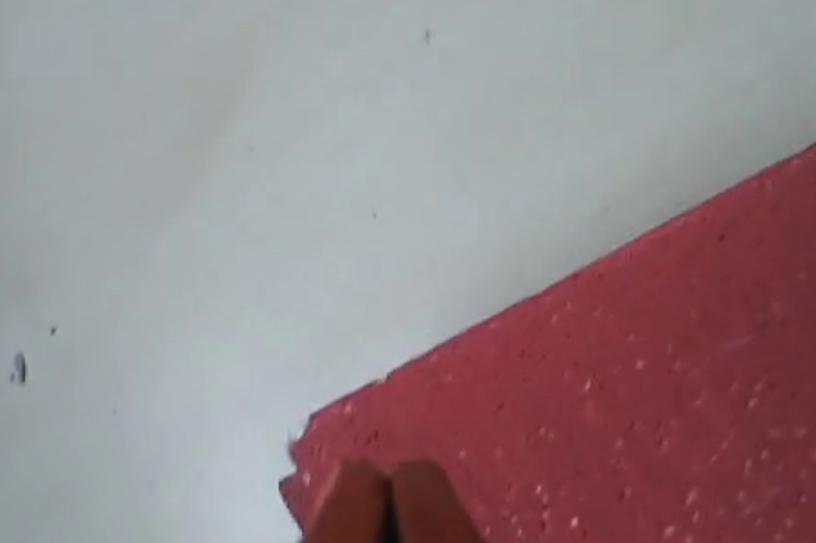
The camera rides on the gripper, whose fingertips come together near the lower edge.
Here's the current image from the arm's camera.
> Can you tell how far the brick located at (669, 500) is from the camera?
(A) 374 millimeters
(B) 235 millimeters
(B) 235 millimeters
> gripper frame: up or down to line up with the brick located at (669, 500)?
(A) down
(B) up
(A) down
